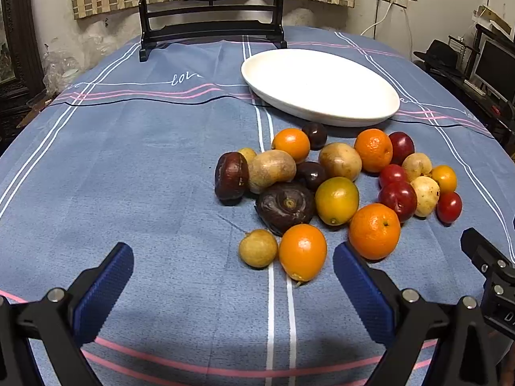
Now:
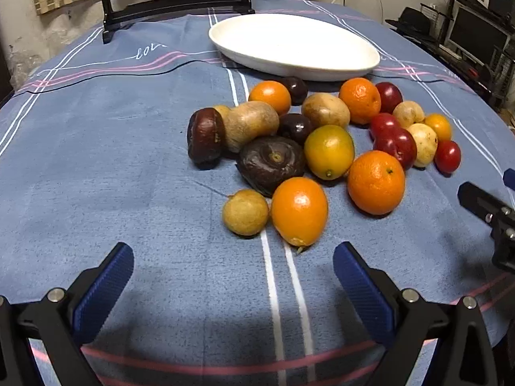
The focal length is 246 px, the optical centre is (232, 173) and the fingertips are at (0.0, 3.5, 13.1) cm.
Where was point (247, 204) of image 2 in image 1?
[260, 243]
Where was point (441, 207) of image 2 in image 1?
[434, 256]
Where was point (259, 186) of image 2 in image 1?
[272, 226]
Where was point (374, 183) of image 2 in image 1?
[371, 234]
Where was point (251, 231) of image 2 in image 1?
[261, 264]
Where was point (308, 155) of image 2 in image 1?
[317, 203]
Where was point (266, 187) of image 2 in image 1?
[278, 228]
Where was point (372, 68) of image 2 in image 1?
[391, 115]
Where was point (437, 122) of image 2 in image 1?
[443, 174]
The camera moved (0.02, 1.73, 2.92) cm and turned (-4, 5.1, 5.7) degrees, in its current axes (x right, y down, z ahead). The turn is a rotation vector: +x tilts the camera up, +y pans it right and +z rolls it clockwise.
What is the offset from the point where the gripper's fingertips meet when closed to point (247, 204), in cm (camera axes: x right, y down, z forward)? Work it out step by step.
In image 1: (260, 243)
Lens distortion: too large to triangulate
Depth by eye ≈ 13.6 cm
Right of the camera = (x - centre x) · depth / focal length = (247 - 232) · 13.6 / 246 = 0.8 cm
Down from the camera = (y - centre y) · depth / focal length = (204 - 173) · 13.6 / 246 = 1.7 cm
From the fingertips = (right, down, depth) - fingertips = (0.8, 1.7, 13.6) - (0.0, 3.5, 13.1) = (0.8, -1.8, 0.5) cm
Would the fingertips close on that exact spot? maybe
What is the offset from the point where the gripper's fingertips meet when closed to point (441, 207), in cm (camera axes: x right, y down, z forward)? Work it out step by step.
In image 1: (434, 256)
Lens distortion: too large to triangulate
Depth by eye ≈ 14.6 cm
Right of the camera ≈ 17.3 cm
Down from the camera ≈ 2.8 cm
From the fingertips = (right, down, depth) - fingertips = (17.3, 2.8, 14.6) - (0.0, 3.5, 13.1) = (17.3, -0.7, 1.5) cm
Would the fingertips close on that exact spot? no
